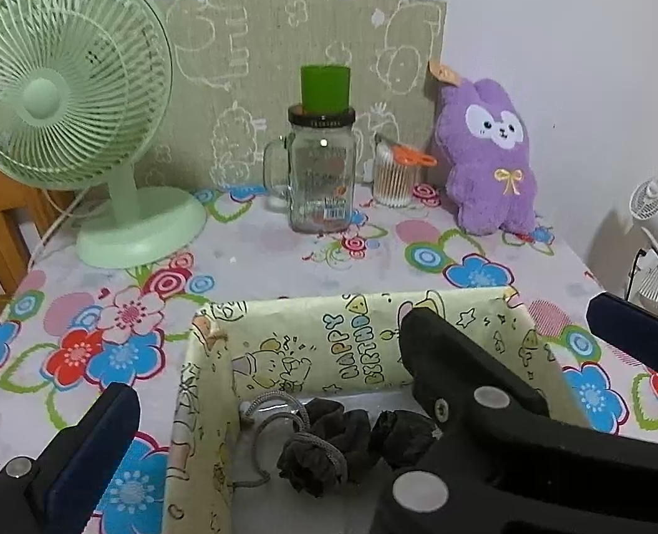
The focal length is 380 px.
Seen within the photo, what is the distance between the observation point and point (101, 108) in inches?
9.89

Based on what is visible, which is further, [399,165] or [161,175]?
[161,175]

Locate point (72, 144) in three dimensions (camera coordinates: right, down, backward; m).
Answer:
(-0.214, -0.107, -0.259)

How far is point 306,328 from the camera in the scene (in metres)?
0.21

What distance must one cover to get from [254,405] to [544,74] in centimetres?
61.2

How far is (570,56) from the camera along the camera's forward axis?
0.47m

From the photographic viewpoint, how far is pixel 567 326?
0.34 metres

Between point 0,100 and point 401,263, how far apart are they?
0.43 metres

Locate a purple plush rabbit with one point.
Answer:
[493, 160]

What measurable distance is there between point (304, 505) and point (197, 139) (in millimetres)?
472

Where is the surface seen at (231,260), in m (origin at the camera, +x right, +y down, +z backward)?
(-0.104, -0.007, -0.401)

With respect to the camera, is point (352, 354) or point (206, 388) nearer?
point (206, 388)

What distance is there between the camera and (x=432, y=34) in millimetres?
444

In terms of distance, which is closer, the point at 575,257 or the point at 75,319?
the point at 75,319

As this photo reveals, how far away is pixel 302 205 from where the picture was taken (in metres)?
0.42

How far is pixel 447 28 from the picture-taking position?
0.44 m

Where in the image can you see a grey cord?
[259, 428]

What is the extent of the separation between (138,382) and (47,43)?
284mm

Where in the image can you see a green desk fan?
[68,104]

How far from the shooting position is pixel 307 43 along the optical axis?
0.44 metres

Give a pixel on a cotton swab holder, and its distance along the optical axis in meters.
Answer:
(396, 179), 0.484 meters
